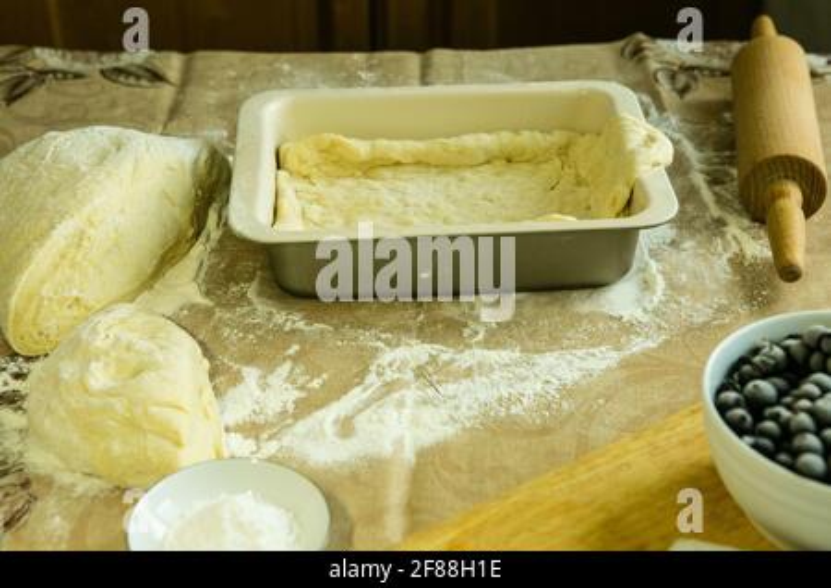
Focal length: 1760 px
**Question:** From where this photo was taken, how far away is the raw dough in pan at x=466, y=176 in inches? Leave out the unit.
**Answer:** 47.5

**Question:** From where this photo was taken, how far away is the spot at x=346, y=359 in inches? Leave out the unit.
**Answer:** 41.7

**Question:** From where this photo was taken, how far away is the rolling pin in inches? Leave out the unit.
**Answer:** 45.8

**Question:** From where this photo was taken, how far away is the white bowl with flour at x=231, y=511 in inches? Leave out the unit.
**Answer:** 36.1

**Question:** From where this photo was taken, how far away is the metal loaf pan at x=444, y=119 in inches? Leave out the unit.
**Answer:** 48.6

